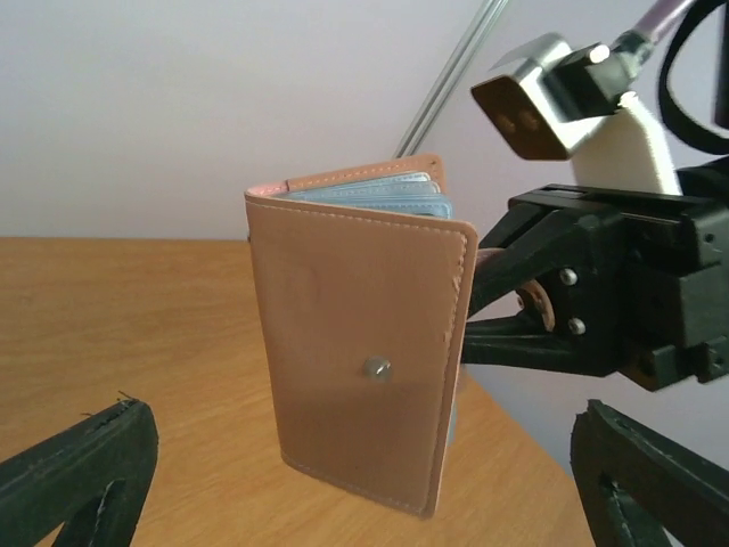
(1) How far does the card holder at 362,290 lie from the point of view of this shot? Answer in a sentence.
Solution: The camera is 14.0 centimetres from the card holder at 362,290.
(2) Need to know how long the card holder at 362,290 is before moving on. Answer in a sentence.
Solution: It's 12.4 centimetres long.
